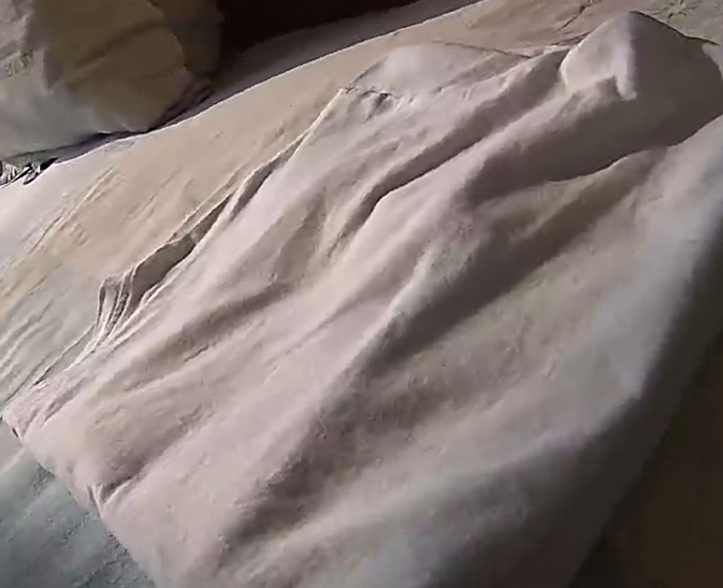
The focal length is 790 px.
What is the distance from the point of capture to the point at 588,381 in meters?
0.168

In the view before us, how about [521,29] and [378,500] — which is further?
[521,29]

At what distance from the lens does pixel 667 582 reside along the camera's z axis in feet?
0.487

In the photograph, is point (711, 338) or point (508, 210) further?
point (508, 210)

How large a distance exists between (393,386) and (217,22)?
2.272ft

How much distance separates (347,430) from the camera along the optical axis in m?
0.193

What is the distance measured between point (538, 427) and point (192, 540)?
90mm

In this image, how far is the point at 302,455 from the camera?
0.631ft

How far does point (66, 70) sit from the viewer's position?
0.787 metres

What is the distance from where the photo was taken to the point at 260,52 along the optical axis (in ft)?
2.465

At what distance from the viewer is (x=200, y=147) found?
1.876ft

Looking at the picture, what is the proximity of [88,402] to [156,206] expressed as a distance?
0.881 ft

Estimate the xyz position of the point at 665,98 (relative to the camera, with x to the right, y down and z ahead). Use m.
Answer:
(0.094, -0.062, 0.226)

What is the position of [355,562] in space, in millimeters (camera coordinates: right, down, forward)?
(0, 56, 160)

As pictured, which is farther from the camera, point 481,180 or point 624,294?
point 481,180

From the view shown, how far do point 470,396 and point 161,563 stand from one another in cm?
9.0

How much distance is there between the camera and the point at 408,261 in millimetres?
229

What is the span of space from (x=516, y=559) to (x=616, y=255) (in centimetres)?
8.4

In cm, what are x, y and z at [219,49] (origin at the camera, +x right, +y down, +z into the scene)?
(-13.4, -26.0, 80.4)

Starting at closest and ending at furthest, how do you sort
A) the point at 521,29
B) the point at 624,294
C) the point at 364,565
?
the point at 364,565 < the point at 624,294 < the point at 521,29

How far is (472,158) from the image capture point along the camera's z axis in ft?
0.802

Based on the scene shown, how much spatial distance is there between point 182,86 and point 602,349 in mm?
669

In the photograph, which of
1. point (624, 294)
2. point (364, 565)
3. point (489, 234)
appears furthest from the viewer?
point (489, 234)
